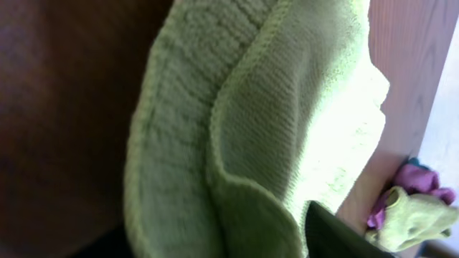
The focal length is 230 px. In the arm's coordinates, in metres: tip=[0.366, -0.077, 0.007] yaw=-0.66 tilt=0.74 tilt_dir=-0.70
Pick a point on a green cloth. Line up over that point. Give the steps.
Green cloth: pixel (257, 126)
Going straight down, the gripper lands at: (201, 187)
Error right in the picture: about 0.016 m
Error up in the picture: about 0.034 m
Picture right, in the arm's axes = (cos(yaw), sin(yaw)) = (cos(-0.66), sin(-0.66)) = (0.790, -0.613)
Picture up, in the arm's axes = (-sin(yaw), cos(yaw)) = (0.613, 0.790)
Move = error right * picture right + error up * picture up = 0.016 * (0.790, -0.613) + 0.034 * (0.613, 0.790) = (0.033, 0.017) m
Target = tip + move = (0.366, -0.077) + (0.033, 0.017) = (0.399, -0.060) m
Distance to move = sqrt(0.033^2 + 0.017^2) = 0.037 m
Already lined up (within 0.02 m)? 0.037 >= 0.02, so no
